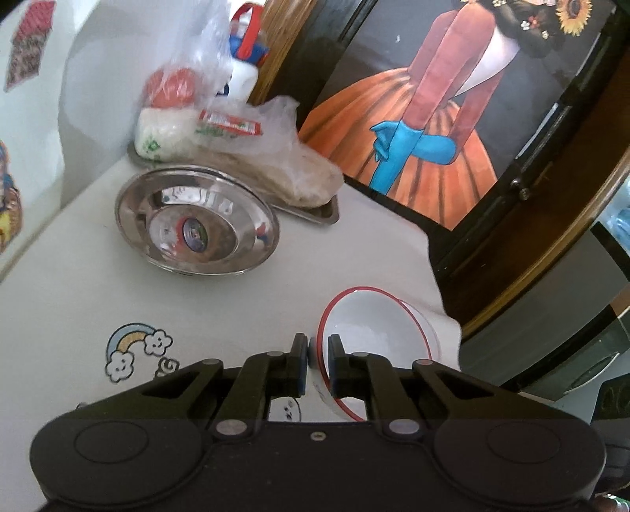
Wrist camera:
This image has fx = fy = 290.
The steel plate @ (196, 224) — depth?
Approx. 0.281 metres
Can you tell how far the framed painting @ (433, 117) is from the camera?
Approx. 0.677 metres
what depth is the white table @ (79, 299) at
Approx. 0.175 metres
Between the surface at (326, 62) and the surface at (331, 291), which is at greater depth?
The surface at (326, 62)
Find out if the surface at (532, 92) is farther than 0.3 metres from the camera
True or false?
True
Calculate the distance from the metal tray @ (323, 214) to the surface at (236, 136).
Approx. 0.161 metres
